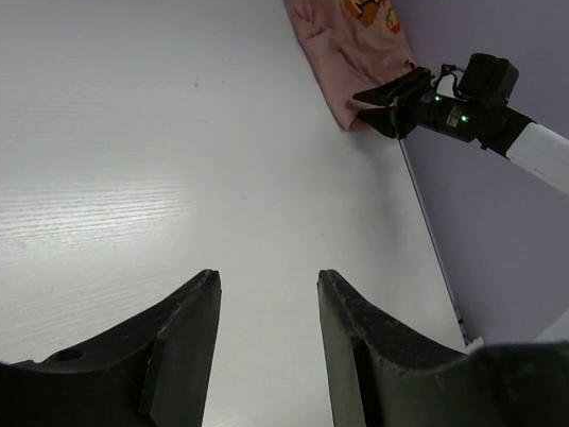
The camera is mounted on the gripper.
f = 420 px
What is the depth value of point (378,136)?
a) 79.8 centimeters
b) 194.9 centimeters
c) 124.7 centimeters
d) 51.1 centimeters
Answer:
a)
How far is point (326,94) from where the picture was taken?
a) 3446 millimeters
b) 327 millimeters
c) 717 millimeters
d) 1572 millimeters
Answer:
c)
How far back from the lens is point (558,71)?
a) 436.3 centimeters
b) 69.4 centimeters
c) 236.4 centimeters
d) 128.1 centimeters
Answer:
b)
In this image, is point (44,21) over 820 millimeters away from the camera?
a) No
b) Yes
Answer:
a)
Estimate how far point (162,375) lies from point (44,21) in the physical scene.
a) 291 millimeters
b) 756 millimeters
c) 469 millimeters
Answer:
c)
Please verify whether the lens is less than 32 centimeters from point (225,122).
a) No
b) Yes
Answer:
a)
